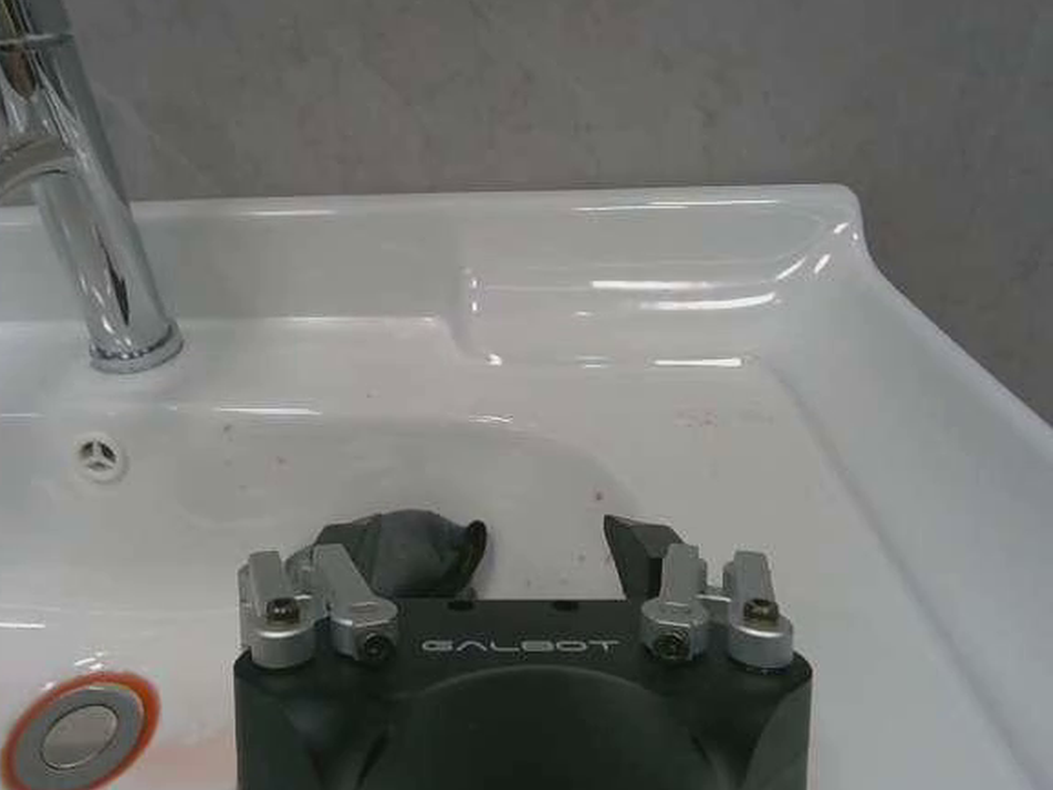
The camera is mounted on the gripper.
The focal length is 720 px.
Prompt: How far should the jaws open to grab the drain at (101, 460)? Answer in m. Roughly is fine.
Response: Roughly 0.03 metres

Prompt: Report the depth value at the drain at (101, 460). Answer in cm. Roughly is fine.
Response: Roughly 37 centimetres

